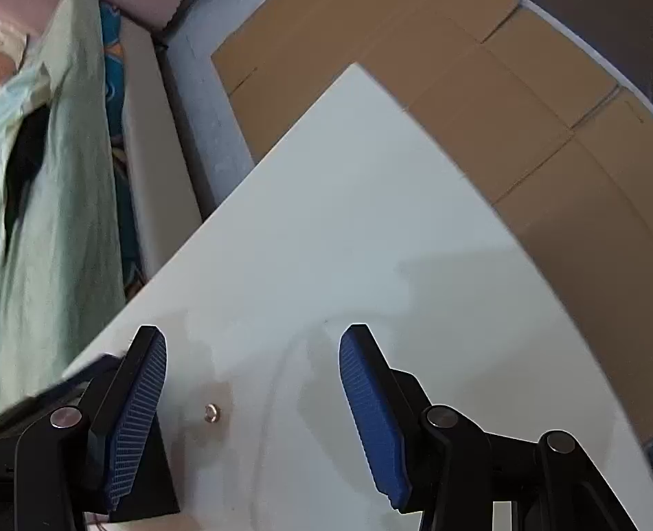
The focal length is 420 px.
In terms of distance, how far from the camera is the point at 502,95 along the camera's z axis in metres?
0.638

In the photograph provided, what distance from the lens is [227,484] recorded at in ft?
0.803

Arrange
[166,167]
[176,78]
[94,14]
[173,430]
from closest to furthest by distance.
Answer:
[173,430]
[166,167]
[94,14]
[176,78]

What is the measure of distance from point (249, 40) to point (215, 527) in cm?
119.0

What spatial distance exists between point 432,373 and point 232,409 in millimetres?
134

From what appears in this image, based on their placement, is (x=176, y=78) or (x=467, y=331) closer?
(x=467, y=331)

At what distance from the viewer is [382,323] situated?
211 millimetres

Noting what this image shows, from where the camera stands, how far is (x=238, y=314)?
0.271 metres

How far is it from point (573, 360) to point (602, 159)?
523 millimetres

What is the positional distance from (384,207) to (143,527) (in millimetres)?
308

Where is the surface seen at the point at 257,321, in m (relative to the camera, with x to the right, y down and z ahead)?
(-0.042, 0.035, 0.260)

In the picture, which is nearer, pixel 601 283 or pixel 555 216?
pixel 601 283

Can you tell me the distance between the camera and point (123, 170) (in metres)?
0.776

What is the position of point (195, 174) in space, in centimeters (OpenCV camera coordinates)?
(-35.1, -24.4, 108.8)

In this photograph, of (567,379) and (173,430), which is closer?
(567,379)

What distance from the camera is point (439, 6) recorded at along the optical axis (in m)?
0.739

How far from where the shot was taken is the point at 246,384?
10.03 inches

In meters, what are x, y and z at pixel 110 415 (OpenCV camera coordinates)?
(-0.043, 0.032, 0.076)

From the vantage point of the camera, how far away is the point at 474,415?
173 mm

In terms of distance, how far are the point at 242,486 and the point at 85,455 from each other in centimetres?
19.9

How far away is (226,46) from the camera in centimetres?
114.9

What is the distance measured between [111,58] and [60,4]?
46.7 cm

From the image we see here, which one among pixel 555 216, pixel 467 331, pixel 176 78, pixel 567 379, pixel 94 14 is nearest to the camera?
pixel 567 379
